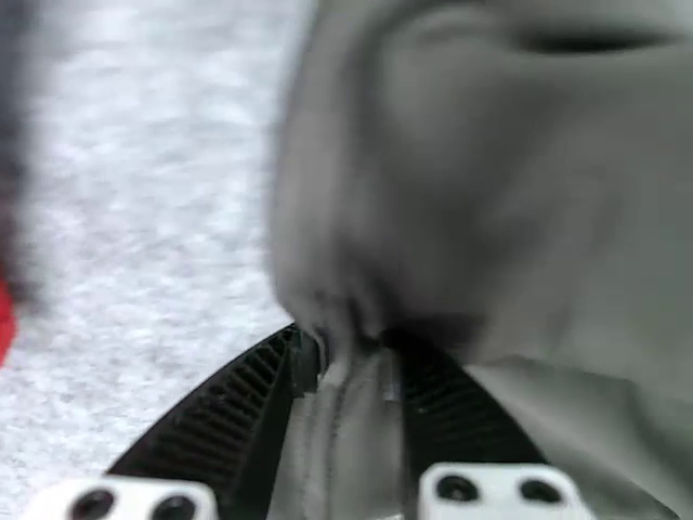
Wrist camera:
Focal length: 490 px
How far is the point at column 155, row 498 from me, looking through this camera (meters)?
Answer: approximately 0.072 m
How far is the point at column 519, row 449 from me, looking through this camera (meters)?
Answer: approximately 0.085 m
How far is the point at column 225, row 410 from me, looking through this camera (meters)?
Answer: approximately 0.095 m
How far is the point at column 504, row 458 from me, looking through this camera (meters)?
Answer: approximately 0.082 m
